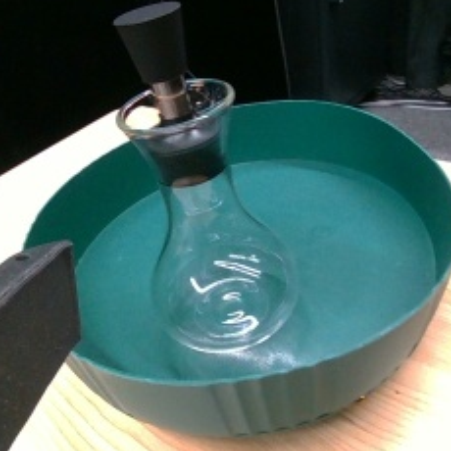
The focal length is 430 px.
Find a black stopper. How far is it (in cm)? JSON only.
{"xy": [150, 26], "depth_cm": 16.0}
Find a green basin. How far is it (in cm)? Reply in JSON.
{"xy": [342, 185], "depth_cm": 35.8}
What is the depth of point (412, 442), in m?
0.23
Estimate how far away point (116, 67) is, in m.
1.28
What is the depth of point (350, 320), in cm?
25.8
